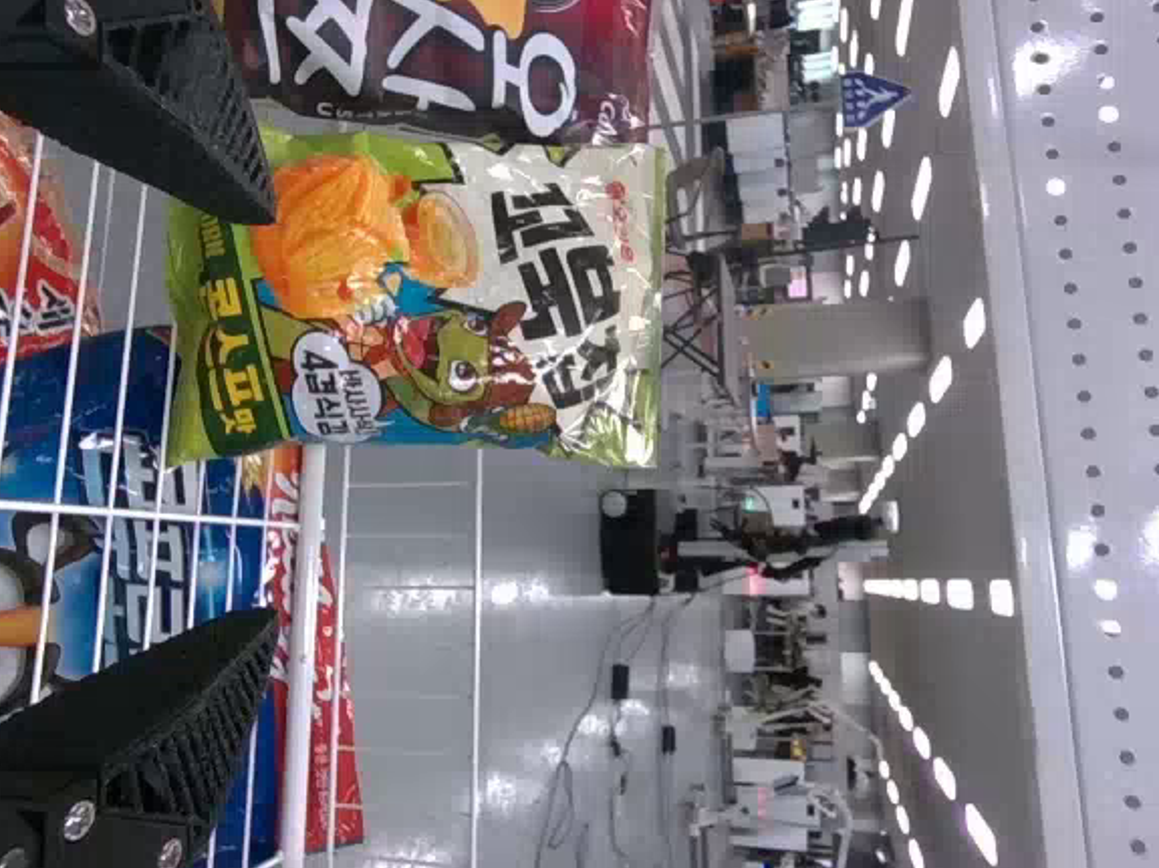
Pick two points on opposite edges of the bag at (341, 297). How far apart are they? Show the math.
Actual size ≈ 22.6 cm
Endpoints: (170, 296), (657, 299)
Apparent size = √((657 − 170)² + (299 − 296)²) = 487 px
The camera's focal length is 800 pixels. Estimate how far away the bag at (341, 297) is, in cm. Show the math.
Distance = focal length × actual size ÷ apparent size = 800 × 22.6 ÷ 487 = 37.1 cm
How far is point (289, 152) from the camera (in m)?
0.338
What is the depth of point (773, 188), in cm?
631.1
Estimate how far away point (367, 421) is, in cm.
34.4
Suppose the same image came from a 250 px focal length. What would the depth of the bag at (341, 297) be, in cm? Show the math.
Distance = focal length × actual size ÷ apparent size = 250 × 22.6 ÷ 487 = 11.6 cm
